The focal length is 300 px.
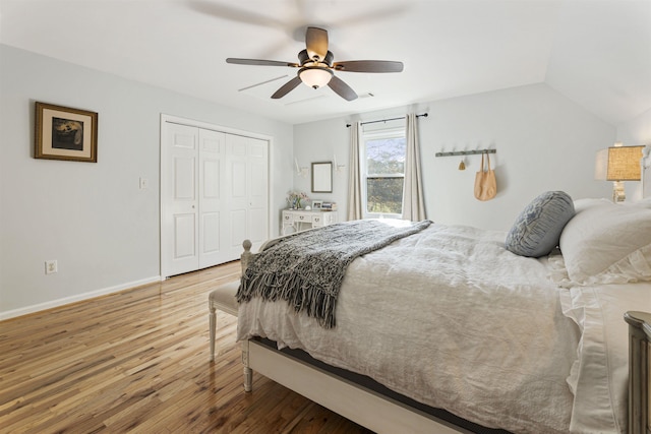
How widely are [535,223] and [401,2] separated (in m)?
1.67

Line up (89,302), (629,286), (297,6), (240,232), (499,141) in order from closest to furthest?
(629,286), (297,6), (89,302), (499,141), (240,232)

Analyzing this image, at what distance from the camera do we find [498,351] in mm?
979

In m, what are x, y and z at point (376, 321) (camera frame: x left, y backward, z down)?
(-0.21, -1.22, 0.43)

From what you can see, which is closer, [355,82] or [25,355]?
[25,355]

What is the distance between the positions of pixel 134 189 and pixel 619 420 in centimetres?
419

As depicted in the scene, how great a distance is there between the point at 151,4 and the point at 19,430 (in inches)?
102

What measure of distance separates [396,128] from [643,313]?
4275 mm

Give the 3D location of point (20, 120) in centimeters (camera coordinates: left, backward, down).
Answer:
(276, -272, -88)

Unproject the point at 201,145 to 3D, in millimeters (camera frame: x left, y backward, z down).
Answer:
(1746, -4242, -1006)

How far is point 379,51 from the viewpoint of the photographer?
273cm

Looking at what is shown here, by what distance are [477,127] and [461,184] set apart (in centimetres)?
76

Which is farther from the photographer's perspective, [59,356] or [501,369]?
[59,356]

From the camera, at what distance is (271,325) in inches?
60.1

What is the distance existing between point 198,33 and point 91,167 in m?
1.91

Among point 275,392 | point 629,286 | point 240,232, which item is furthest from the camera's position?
point 240,232

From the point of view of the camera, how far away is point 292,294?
57.8 inches

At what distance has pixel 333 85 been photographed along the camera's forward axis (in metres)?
2.73

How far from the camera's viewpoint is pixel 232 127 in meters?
4.62

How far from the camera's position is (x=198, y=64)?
9.95 ft

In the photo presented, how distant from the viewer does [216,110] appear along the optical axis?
437 centimetres

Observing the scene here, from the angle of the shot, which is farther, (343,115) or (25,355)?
(343,115)

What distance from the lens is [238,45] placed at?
2646 millimetres
